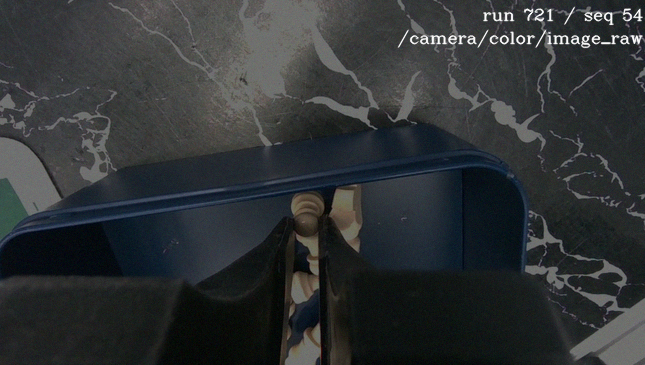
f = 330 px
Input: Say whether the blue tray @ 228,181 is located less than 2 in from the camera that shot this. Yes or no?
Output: no
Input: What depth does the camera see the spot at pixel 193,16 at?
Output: 5.4 in
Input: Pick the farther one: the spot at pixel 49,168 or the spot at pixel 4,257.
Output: the spot at pixel 49,168
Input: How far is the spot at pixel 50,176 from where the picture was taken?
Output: 6.3 in
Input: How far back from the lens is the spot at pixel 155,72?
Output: 5.7 in
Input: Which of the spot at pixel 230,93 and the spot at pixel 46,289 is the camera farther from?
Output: the spot at pixel 230,93
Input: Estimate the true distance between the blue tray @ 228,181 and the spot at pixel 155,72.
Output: 2.8 in
